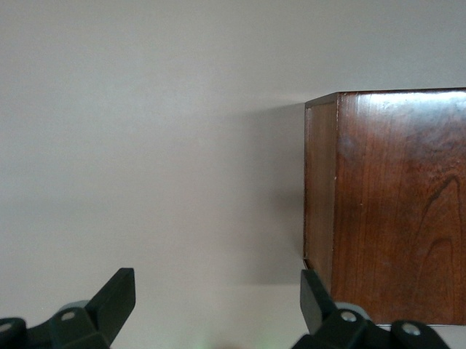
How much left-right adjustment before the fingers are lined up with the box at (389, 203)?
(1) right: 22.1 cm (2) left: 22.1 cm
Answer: (1)
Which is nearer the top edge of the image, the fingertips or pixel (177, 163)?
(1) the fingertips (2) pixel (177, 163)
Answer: (2)
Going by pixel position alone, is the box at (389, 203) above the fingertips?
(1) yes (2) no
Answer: (1)
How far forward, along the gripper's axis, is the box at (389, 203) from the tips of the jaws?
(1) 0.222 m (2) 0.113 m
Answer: (1)
